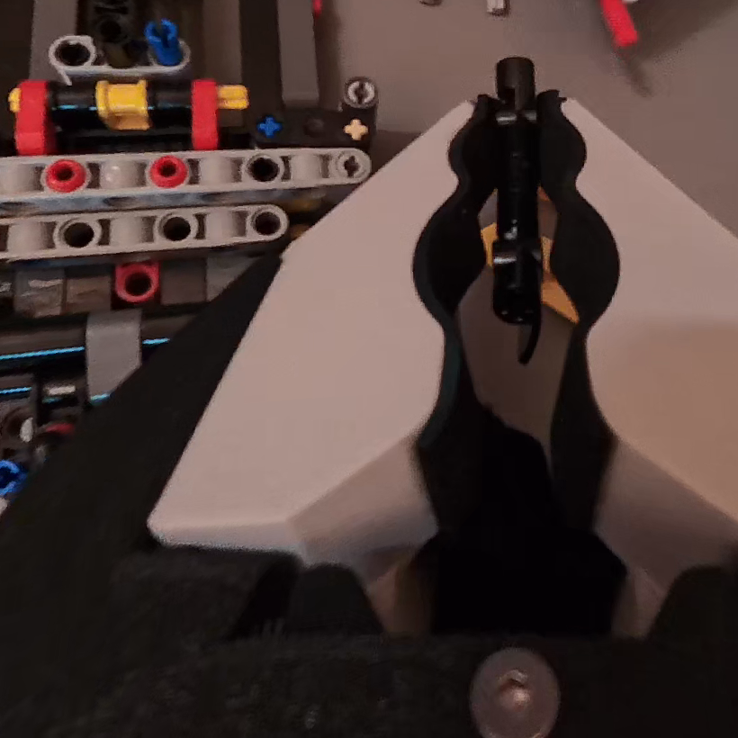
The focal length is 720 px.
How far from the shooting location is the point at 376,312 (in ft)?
0.295

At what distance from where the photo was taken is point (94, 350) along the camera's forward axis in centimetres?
13.1

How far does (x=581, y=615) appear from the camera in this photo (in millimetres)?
159

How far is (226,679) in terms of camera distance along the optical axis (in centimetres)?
6.1

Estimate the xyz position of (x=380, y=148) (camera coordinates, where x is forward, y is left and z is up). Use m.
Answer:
(0.167, -0.003, 0.053)

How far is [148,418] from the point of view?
0.276 ft

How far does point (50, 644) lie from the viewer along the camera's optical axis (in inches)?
2.73

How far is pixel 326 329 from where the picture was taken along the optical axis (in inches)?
3.50

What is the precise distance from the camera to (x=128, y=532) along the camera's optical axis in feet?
0.247

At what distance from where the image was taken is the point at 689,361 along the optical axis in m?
0.077
